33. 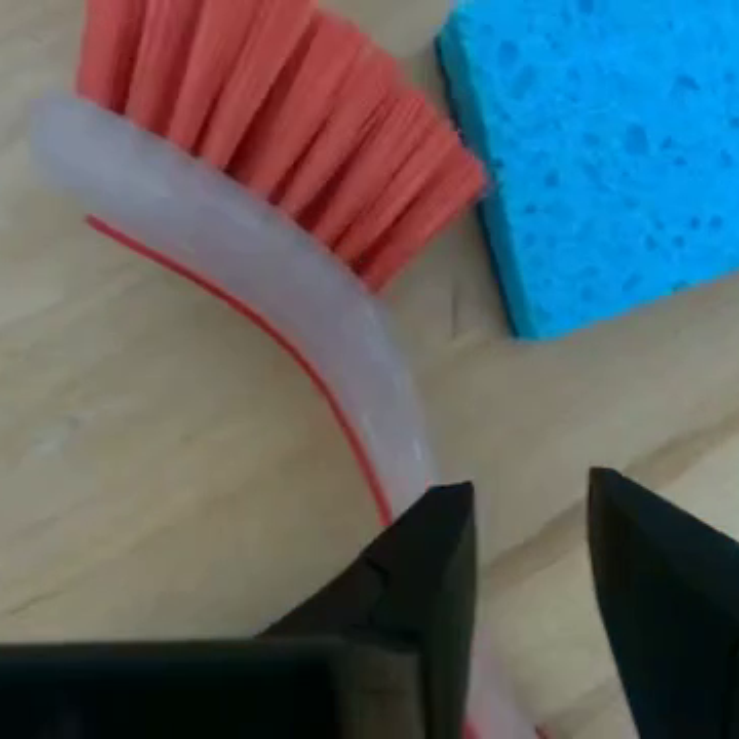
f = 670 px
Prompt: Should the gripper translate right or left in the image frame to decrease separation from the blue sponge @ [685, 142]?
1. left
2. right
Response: 2

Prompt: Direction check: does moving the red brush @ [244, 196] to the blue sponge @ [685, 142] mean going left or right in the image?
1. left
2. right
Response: 2

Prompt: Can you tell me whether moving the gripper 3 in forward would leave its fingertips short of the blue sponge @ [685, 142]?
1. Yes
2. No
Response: 2

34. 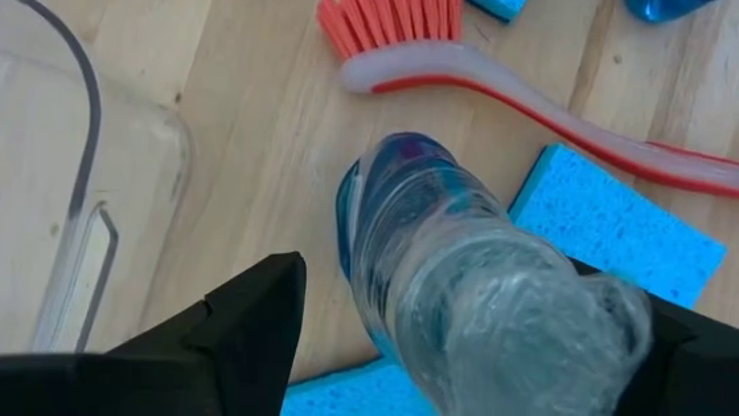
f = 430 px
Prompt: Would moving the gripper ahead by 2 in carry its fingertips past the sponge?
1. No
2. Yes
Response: 1

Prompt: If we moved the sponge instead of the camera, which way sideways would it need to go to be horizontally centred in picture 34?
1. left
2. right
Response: 1

